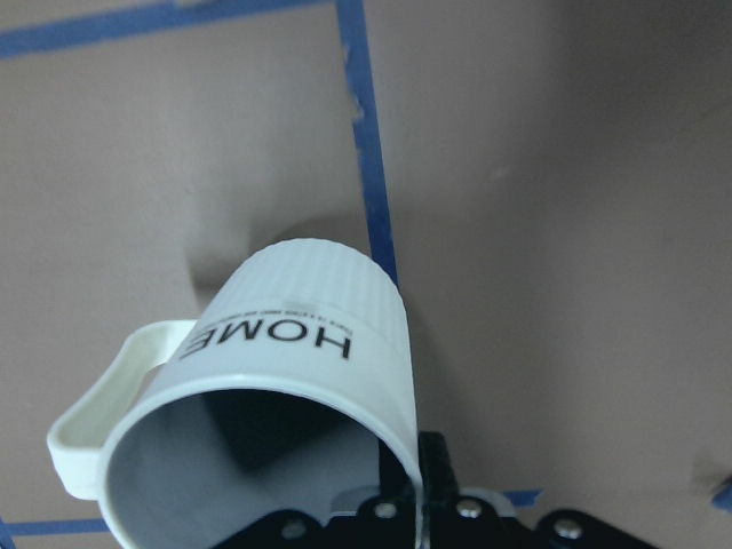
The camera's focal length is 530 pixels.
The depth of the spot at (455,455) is 0.268m.
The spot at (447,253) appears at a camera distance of 0.229m.
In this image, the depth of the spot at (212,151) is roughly 0.218m.
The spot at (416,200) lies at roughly 0.221m from the camera.
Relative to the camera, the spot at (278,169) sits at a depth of 0.220m.
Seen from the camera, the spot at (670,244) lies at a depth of 0.221m.
